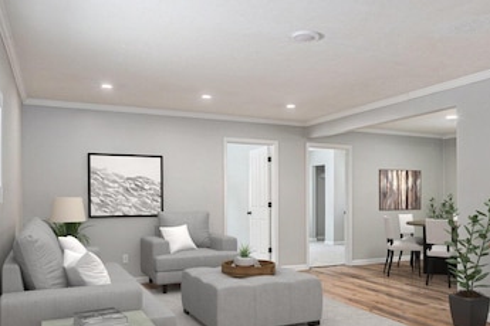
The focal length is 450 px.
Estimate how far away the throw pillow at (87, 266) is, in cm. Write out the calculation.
Edge pixels: (64, 268), (107, 268)
Actual span ≈ 28.6 cm
Apparent span = 107 − 64 = 43 px
Depth = focal length × actual span / apparent span = 450 × 28.6 / 43 = 299.3 cm
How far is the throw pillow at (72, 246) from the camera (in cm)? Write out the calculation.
Edge pixels: (58, 241), (86, 247)
Actual span ≈ 23.3 cm
Apparent span = √((86 − 58)² + (247 − 241)²) = 29 px
Depth = focal length × actual span / apparent span = 450 × 23.3 / 29 = 361.6 cm
